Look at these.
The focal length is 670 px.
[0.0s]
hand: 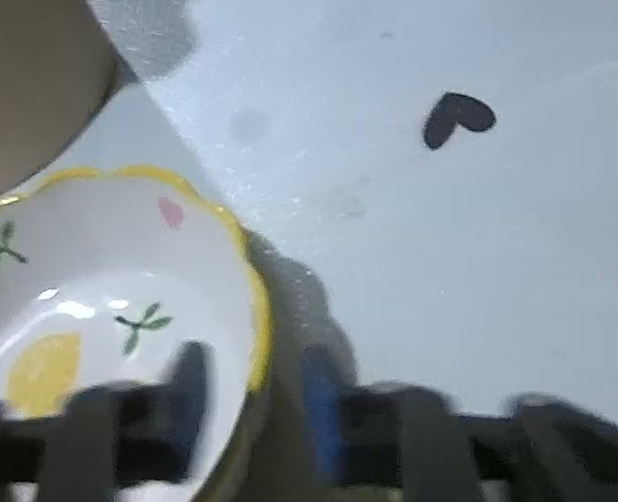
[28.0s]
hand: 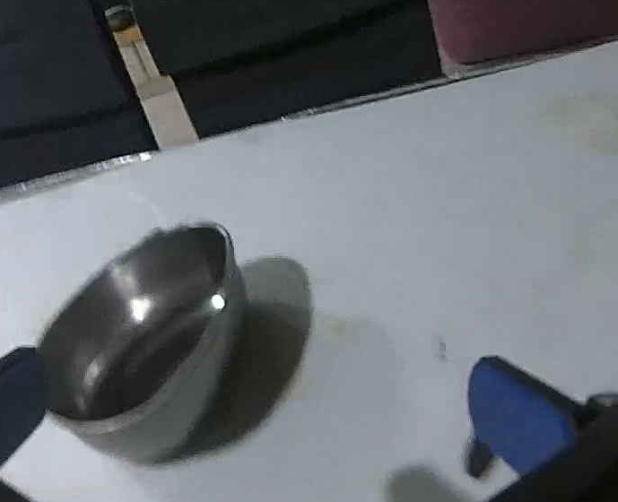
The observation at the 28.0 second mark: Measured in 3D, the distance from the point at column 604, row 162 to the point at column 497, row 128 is 6.9 cm.
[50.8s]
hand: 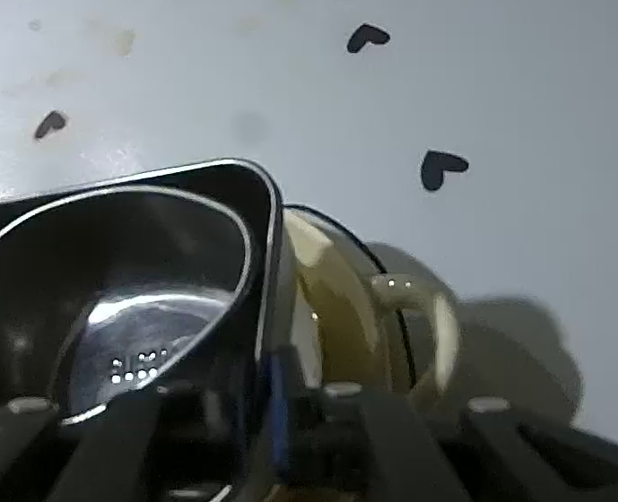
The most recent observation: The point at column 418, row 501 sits 6.8 cm from the camera.
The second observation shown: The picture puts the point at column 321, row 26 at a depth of 81.9 cm.
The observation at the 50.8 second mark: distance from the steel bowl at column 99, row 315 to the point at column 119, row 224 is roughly 3.1 cm
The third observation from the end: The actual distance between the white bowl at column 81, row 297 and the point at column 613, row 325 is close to 17.2 cm.
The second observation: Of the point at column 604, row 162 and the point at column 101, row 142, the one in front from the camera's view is the point at column 604, row 162.
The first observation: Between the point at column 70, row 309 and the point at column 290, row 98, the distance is 13.1 cm.
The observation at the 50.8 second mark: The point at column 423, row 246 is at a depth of 29.5 cm.
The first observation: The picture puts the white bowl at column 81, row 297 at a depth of 21.5 cm.
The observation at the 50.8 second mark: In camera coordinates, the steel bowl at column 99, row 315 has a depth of 20.0 cm.
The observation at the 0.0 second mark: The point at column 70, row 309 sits 21.5 cm from the camera.
